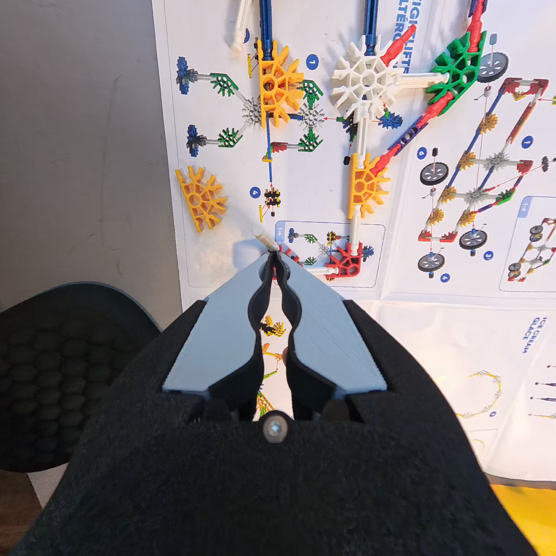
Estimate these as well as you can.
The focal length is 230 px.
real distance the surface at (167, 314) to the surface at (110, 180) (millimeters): 93
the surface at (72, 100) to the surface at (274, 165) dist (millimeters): 115
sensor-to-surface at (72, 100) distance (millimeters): 128
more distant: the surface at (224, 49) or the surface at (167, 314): surface at (167, 314)
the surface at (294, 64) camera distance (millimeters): 122
